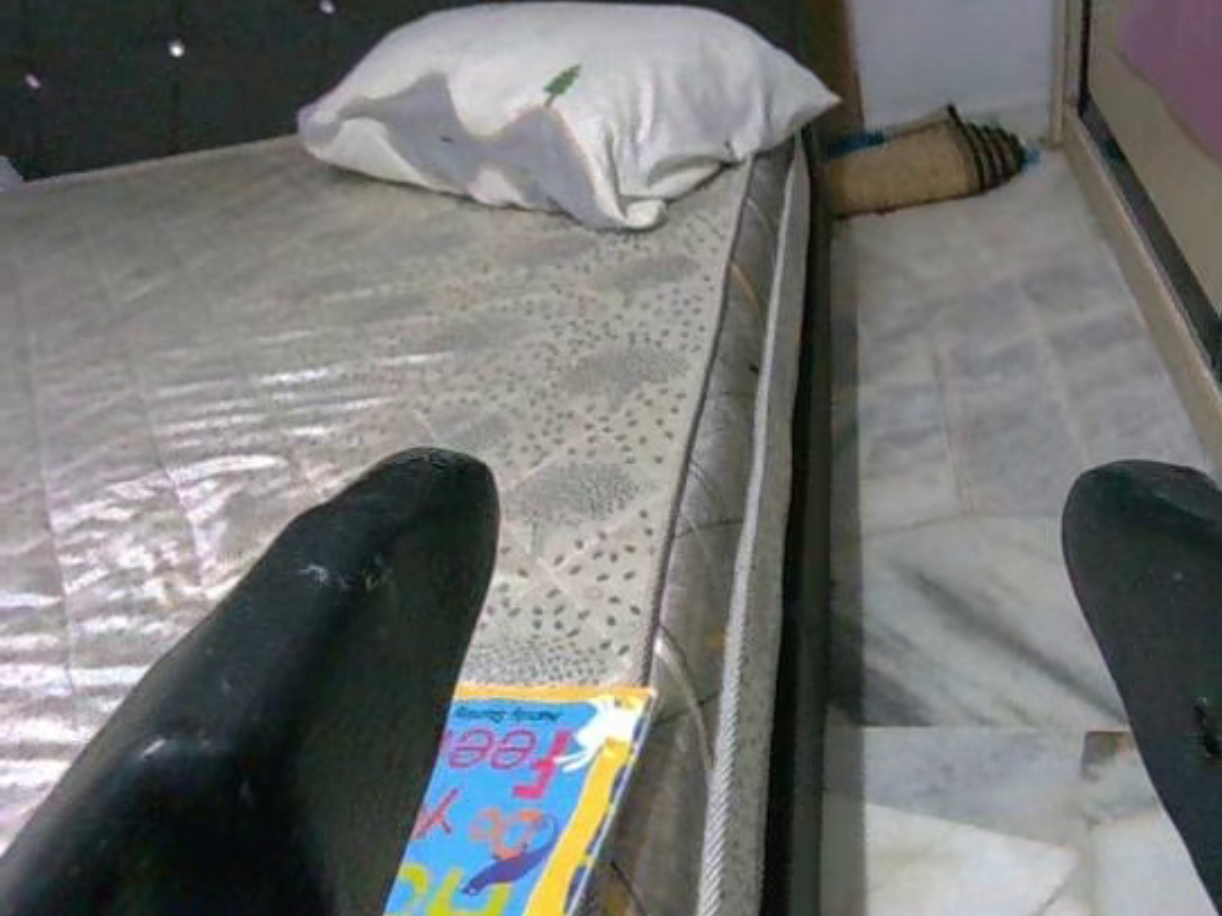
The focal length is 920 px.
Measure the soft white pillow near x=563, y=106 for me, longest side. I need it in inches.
Estimated 26.6in.
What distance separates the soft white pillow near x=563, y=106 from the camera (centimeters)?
Roughly 93.3cm.
